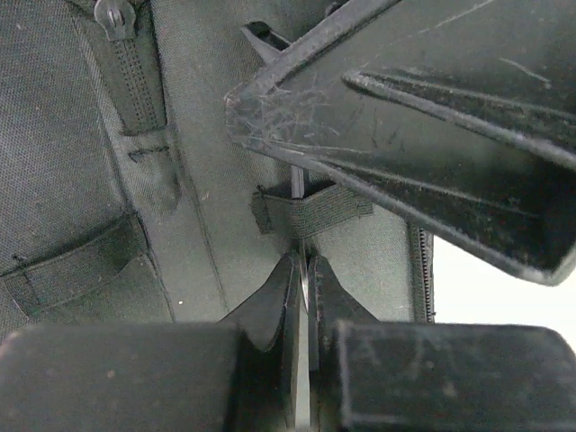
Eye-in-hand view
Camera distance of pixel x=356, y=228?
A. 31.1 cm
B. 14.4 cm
B.

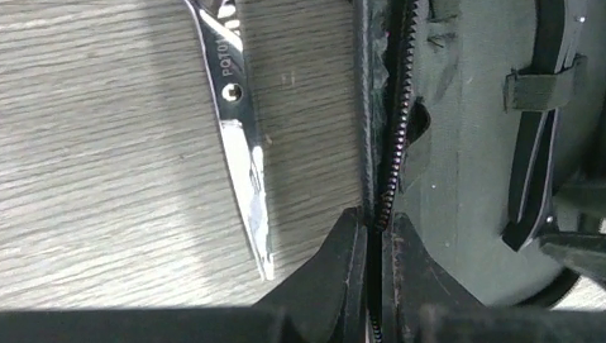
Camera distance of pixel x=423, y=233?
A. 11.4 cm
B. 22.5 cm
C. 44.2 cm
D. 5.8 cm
B.

